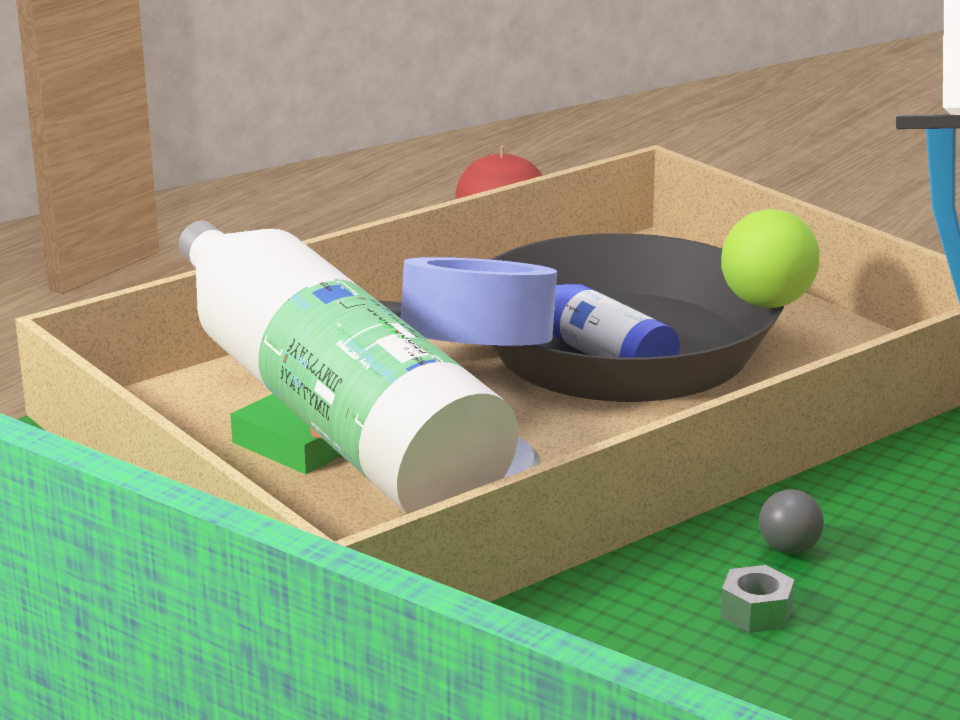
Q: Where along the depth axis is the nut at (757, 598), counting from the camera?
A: around 1.13 m
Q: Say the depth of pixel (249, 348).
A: around 1.23 m
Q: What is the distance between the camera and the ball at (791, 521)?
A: around 1.19 m
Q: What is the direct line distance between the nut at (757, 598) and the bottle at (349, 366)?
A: around 0.28 m
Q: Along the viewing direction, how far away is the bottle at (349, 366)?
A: around 1.16 m
